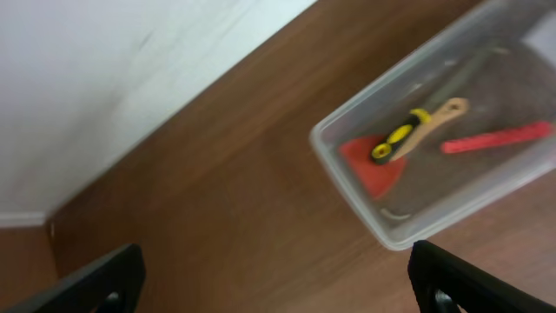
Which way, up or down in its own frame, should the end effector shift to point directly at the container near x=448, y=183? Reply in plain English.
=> It's down.
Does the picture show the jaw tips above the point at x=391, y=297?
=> Yes.
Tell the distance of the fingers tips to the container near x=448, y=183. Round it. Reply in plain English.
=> 15 inches.
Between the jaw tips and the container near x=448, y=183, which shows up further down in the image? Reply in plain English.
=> The jaw tips are further down in the image.
